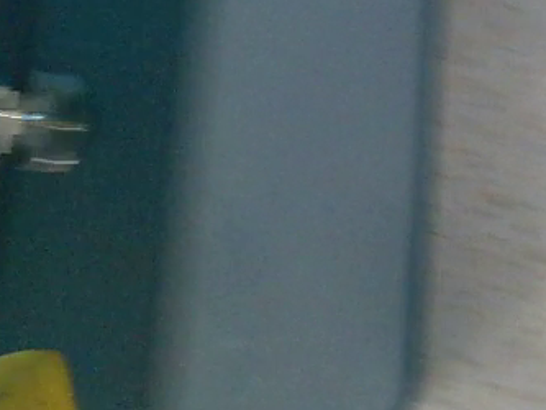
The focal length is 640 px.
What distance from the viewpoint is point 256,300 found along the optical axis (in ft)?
0.503

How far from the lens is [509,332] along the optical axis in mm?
209

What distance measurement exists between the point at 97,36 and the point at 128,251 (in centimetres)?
5.0

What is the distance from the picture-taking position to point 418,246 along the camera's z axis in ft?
0.740

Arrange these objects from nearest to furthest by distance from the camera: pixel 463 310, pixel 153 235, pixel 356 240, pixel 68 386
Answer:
pixel 68 386, pixel 153 235, pixel 356 240, pixel 463 310

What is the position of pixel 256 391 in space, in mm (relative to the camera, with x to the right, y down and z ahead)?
(-3, 42, 153)

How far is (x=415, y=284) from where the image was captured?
224 millimetres

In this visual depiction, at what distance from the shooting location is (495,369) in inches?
8.31

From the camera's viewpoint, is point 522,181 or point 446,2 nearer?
point 522,181

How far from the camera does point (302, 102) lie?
166 millimetres

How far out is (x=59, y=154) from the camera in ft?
0.505

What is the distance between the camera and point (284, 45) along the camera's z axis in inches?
6.23

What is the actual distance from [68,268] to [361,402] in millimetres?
95

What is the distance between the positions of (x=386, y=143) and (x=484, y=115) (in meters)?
0.042

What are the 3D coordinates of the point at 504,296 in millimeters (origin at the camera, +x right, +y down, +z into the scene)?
(78, 31, 210)

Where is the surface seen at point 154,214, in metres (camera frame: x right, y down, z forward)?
(-0.024, 0.002, 0.139)

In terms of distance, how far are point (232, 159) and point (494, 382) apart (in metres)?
0.126

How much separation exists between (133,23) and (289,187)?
53mm

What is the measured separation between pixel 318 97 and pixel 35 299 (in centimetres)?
8.3

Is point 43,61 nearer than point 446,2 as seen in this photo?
Yes

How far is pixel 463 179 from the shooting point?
222mm

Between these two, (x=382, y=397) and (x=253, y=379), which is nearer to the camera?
(x=253, y=379)

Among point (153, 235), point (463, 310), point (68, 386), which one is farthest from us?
point (463, 310)
